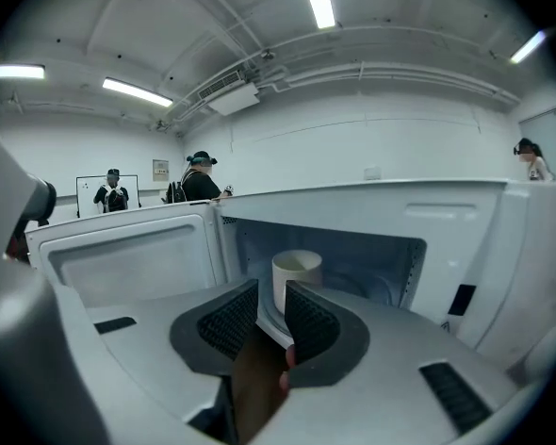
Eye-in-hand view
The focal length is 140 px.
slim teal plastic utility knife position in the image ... not in this picture
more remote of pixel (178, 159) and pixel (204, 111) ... pixel (178, 159)
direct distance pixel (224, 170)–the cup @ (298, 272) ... 3.23 m
